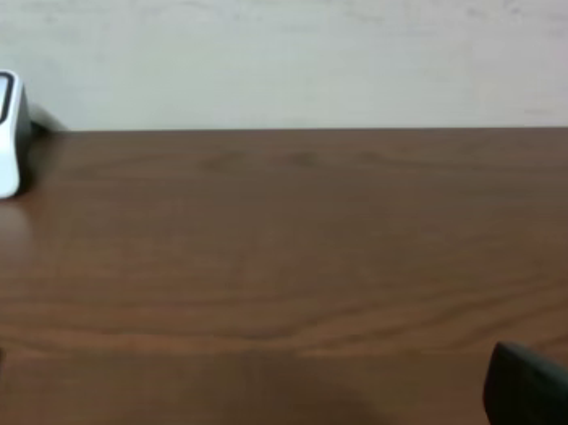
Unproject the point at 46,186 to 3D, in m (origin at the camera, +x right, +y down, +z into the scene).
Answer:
(-0.230, -0.025, 0.481)

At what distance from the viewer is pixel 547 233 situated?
46.5cm

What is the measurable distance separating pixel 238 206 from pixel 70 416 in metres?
0.241

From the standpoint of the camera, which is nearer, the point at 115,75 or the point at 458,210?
the point at 458,210

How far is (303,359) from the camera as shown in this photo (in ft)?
1.055

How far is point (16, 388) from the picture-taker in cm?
28.4

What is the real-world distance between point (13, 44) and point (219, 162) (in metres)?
0.261

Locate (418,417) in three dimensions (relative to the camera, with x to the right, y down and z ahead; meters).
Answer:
(0.071, 0.110, 0.294)

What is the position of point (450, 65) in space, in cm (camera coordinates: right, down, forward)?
(18.3, -16.5, 61.6)

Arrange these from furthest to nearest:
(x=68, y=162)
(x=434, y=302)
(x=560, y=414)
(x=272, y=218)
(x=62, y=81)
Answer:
(x=62, y=81) > (x=68, y=162) > (x=272, y=218) > (x=434, y=302) > (x=560, y=414)

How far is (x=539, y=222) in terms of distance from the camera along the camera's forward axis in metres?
0.480

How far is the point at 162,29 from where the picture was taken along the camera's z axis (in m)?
0.550

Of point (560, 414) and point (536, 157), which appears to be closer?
point (560, 414)

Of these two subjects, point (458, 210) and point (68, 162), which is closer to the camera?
point (458, 210)

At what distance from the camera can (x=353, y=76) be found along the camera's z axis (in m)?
0.608

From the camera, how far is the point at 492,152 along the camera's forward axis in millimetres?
598

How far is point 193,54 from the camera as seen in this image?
22.39 inches

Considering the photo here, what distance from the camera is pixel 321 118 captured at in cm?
62.8

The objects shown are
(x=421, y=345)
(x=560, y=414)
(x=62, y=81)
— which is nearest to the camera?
(x=560, y=414)

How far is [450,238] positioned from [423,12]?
27.0 cm

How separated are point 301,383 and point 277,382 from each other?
1.4cm

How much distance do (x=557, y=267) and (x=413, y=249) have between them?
4.05 inches

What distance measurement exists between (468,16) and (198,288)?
0.428 m
